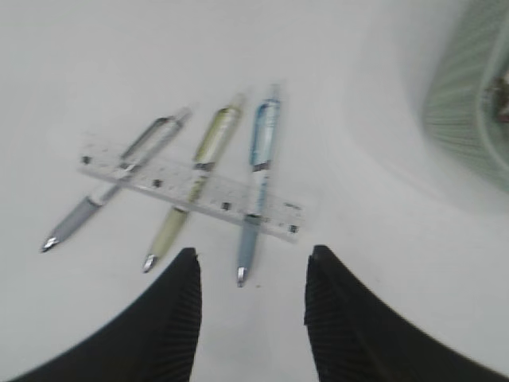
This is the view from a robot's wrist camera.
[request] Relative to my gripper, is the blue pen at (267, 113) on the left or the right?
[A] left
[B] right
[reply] B
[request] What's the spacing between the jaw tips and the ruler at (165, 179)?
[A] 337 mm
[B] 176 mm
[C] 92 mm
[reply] B
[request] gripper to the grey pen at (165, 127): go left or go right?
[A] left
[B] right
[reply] A
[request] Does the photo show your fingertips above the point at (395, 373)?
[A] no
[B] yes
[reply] B
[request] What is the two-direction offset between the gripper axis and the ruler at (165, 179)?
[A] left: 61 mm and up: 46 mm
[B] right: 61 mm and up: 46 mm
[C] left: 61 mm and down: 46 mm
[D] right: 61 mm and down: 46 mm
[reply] C
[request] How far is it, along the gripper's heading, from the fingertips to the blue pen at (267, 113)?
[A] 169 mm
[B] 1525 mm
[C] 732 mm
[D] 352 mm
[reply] A
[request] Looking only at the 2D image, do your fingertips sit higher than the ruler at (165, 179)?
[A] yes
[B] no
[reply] B
